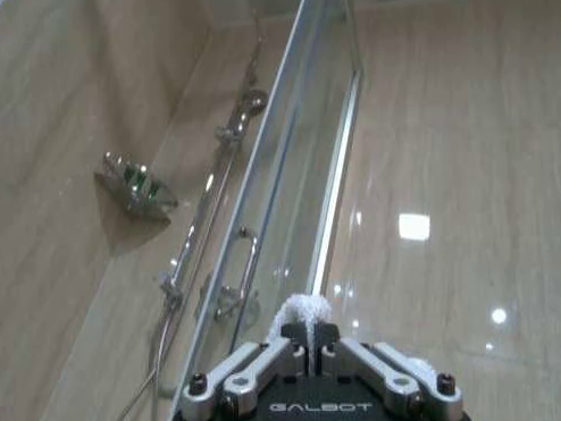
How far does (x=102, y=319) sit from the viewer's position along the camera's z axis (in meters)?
1.324

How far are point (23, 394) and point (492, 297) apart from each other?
1408mm

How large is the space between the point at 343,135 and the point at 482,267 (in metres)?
0.561

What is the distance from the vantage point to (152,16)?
1.601 m

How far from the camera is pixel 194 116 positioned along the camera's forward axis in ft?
5.575

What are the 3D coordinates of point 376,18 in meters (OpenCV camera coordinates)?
(0.427, -0.640, 1.629)

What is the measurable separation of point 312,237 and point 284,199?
0.251 metres

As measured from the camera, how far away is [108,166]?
1404 millimetres

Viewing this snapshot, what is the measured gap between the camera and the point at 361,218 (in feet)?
3.992

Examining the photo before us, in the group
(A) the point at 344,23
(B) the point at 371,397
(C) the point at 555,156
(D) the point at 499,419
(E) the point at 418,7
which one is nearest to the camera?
(B) the point at 371,397

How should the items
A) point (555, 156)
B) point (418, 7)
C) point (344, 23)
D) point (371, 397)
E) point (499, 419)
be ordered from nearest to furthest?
1. point (371, 397)
2. point (499, 419)
3. point (555, 156)
4. point (344, 23)
5. point (418, 7)

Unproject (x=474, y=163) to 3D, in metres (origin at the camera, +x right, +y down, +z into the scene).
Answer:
(0.621, -0.112, 1.165)

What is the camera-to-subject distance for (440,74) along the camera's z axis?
137.5 centimetres

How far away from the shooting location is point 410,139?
1283 mm

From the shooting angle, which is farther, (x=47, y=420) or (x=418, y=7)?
(x=418, y=7)

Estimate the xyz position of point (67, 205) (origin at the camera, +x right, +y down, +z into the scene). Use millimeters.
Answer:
(-730, -12, 1278)

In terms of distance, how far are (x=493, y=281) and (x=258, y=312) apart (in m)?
0.664

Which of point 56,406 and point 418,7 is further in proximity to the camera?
point 418,7

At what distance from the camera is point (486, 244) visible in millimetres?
1041

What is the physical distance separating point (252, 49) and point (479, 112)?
1.046 m

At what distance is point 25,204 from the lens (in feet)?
3.784

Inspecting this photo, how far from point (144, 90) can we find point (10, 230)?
673 millimetres

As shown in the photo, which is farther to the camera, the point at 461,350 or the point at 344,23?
the point at 344,23
